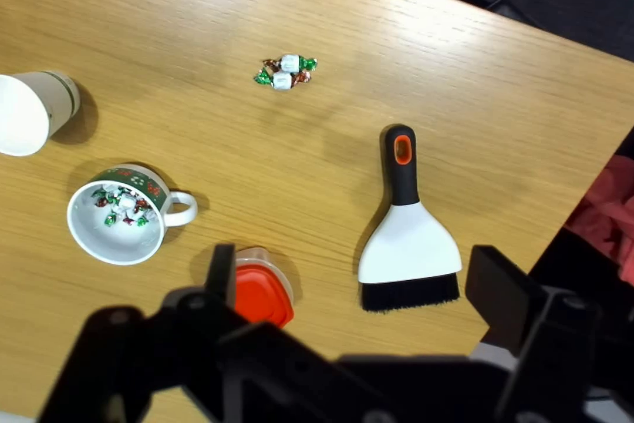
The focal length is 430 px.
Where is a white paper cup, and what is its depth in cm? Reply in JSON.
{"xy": [22, 111], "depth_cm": 46.0}
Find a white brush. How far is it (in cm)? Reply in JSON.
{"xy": [411, 247], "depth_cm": 60.0}
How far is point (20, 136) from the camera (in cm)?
47.3
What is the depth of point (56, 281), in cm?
68.8
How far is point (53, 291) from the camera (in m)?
0.697
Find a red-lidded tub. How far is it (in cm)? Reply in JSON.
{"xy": [262, 297], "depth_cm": 58.6}
